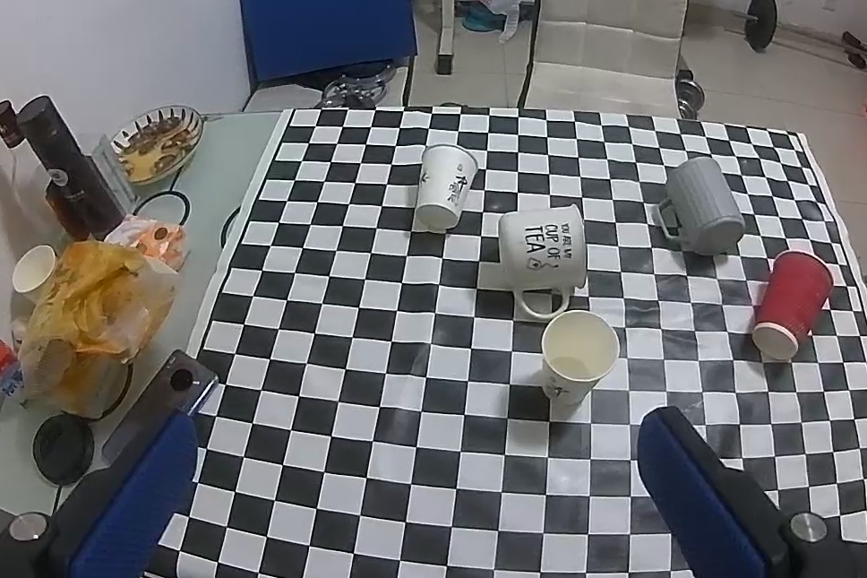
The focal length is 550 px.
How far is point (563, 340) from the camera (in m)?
0.50
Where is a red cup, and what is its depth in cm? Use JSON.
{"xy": [800, 283], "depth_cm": 52.0}
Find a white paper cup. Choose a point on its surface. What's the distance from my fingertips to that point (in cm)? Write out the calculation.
Where the fingertips would meet: at (411, 394), depth ≈ 13.1 cm
White paper cup: at (446, 170), depth ≈ 67.0 cm
Forward = object depth - fingertip depth = 67.0 - 13.1 = 53.9 cm
Right of the fingertips ≈ 4.2 cm
Down from the fingertips ≈ -13.2 cm
Total distance = √(forward² + right² + down²) = √(53.9² + 4.2² + (-13.2)²) = 55.7 cm
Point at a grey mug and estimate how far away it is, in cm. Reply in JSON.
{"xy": [700, 214], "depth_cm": 60.2}
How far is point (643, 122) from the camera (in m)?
0.80
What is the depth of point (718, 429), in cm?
50.5
